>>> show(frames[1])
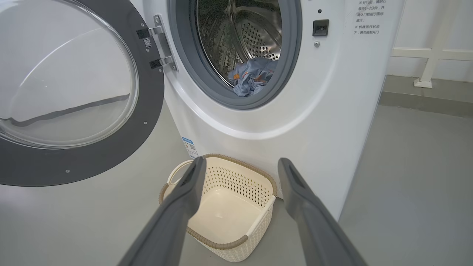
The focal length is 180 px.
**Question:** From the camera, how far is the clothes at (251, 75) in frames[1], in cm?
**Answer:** About 46 cm from the camera.

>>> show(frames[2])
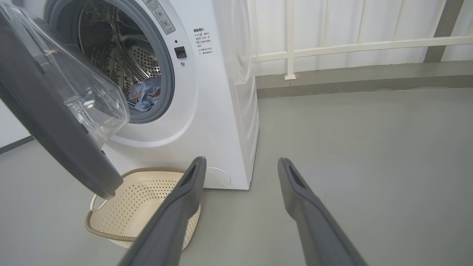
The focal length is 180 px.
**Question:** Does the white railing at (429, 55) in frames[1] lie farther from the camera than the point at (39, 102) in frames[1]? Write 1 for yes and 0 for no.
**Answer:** 1

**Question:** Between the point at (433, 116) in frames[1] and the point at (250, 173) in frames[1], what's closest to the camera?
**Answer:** The point at (250, 173) in frames[1] is closer to the camera.

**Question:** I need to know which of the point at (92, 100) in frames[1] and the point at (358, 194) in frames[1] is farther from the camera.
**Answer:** The point at (358, 194) in frames[1] is deeper.

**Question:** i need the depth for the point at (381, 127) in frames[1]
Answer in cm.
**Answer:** Around 75 cm.

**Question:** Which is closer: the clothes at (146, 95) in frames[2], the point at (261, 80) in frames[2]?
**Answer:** I'd say the clothes at (146, 95) in frames[2].

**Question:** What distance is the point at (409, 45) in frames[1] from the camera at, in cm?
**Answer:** That's 80 cm.

